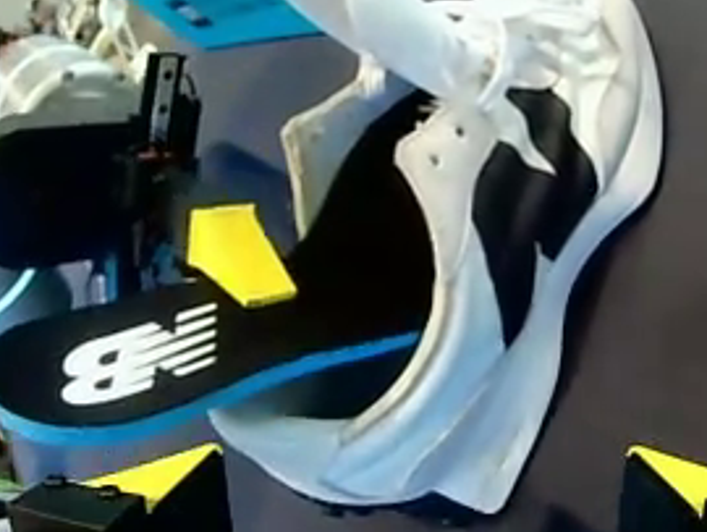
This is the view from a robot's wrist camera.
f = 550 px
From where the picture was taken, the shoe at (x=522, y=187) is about nineteen centimetres away.
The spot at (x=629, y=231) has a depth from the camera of twenty-two centimetres.
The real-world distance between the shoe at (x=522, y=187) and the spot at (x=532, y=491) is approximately thirteen centimetres.
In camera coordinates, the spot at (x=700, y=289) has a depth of nineteen centimetres.
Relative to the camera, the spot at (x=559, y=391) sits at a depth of twenty-two centimetres.
